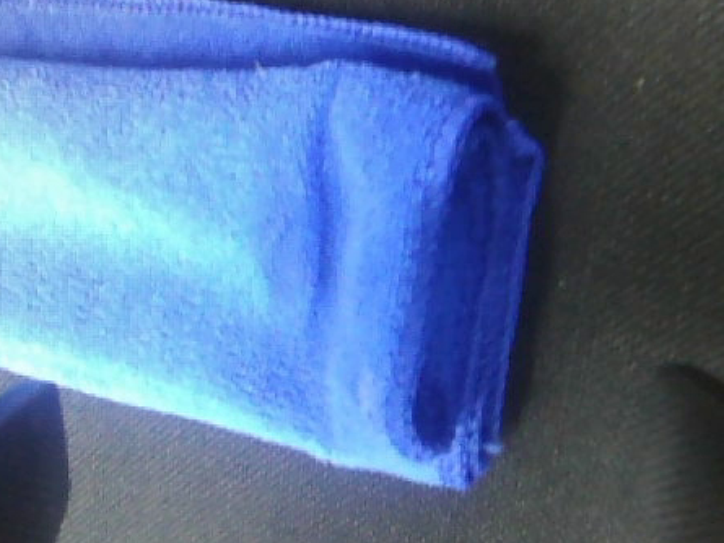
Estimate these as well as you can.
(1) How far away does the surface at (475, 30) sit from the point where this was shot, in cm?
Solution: Approximately 15.3cm
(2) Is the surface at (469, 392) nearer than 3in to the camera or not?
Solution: No
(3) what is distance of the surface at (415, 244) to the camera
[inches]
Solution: Approximately 5.4in
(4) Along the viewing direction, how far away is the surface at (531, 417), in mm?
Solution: Approximately 170mm
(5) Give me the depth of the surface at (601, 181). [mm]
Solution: Approximately 152mm
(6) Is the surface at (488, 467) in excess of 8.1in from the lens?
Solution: No
